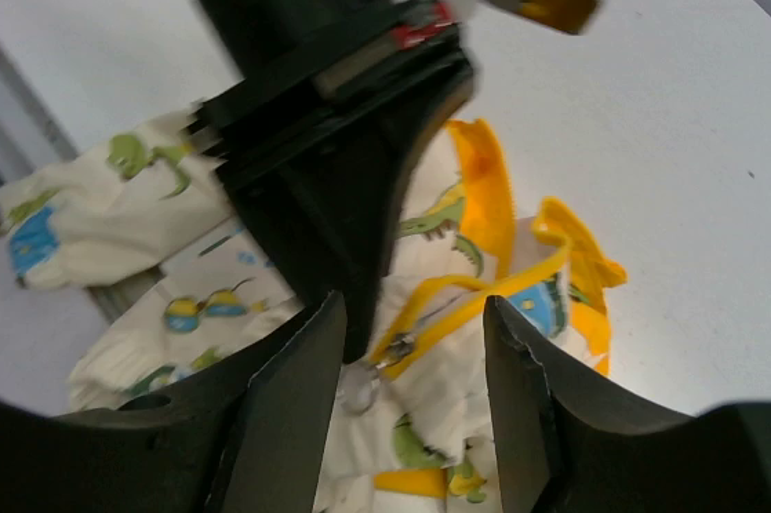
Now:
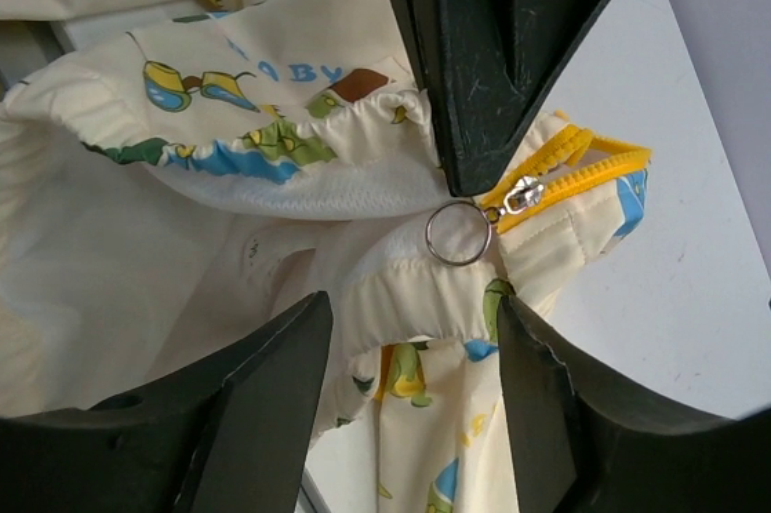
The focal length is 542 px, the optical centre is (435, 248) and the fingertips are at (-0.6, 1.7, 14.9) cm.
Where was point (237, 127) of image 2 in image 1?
[225, 335]
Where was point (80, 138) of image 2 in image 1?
[110, 386]
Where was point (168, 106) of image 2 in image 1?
[187, 329]
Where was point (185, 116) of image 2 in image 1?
[196, 334]
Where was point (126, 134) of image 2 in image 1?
[142, 371]
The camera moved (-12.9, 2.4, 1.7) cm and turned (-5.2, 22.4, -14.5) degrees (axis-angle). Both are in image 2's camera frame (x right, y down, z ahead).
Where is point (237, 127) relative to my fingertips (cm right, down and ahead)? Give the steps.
Match in image 1: (225, 335)
Lens distortion: small
Corrected for the turn = (225, 335) rotated by (5.2, -22.4, 14.5) degrees = (-90, 200)
Shift in x = -90 - 237 = -327 px
Pixels from centre = -90 - 435 = -525 px
Depth = (focal length · move right - pixels from centre · move ahead) / shift = (542 · (-12.9) - (-525) · 1.7) / (-327) = (-6991.8 - (-892.5)) / (-327) = -6099.3 / (-327) = 18.7 cm
Right of the camera = (x - centre x) · depth / focal length = (237 - 435) · 18.7 / 542 = -6.8 cm
Down from the camera = (y - centre y) · depth / focal length = (127 - 248) · 18.7 / 542 = -4.2 cm
Offset = (right, down, depth) - fingertips = (-6.8, -4.2, 18.7) - (-0.6, 1.7, 14.9) = (-6.2, -5.9, 3.8) cm
Is that point where the fingertips would close? no
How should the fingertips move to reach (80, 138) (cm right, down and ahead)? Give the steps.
Match in image 1: (110, 386)
Lens distortion: small
Corrected for the turn = (110, 386) rotated by (5.2, -22.4, 14.5) degrees = (-316, 228)
Shift in x = -316 - 80 = -396 px
Pixels from centre = -316 - 435 = -751 px
Depth = (focal length · move right - pixels from centre · move ahead) / shift = (542 · (-12.9) - (-751) · 1.7) / (-396) = (-6991.8 - (-1276.7)) / (-396) = -5715.1 / (-396) = 14.4 cm
Right of the camera = (x - centre x) · depth / focal length = (80 - 435) · 14.4 / 542 = -9.4 cm
Down from the camera = (y - centre y) · depth / focal length = (138 - 248) · 14.4 / 542 = -2.9 cm
Offset = (right, down, depth) - fingertips = (-9.4, -2.9, 14.4) - (-0.6, 1.7, 14.9) = (-8.8, -4.6, -0.5) cm
Is that point where the fingertips would close? no
